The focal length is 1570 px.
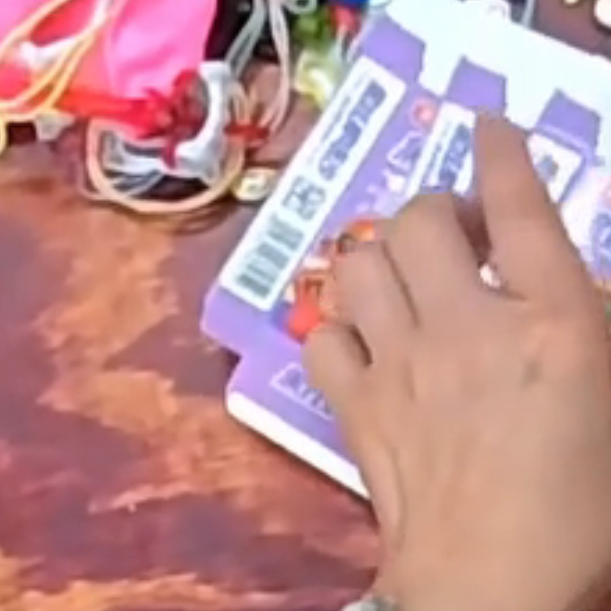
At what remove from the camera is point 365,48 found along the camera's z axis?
1.654 ft

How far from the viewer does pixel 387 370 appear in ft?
1.429

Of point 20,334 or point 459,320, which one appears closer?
point 459,320

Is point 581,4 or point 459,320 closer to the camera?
point 459,320

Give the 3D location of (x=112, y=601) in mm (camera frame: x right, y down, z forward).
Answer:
(-61, 94, 494)

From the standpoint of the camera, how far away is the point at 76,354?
50.9 cm

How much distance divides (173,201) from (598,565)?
0.628ft

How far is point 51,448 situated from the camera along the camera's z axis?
1.654 ft

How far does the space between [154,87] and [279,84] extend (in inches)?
1.86

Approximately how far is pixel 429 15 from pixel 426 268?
105 millimetres

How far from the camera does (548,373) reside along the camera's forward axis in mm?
409

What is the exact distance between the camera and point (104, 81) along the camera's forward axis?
487 mm

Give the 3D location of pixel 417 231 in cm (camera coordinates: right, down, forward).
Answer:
(3.2, -2.1, 44.7)

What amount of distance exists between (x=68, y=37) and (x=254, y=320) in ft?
0.341

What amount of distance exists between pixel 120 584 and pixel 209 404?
0.210ft

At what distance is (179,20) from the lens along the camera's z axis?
48.9cm

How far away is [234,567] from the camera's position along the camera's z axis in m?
0.488

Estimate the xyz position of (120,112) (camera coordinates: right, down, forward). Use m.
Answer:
(-0.057, -0.059, 0.488)

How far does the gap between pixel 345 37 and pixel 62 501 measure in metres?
0.175

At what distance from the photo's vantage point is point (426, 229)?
0.447 metres
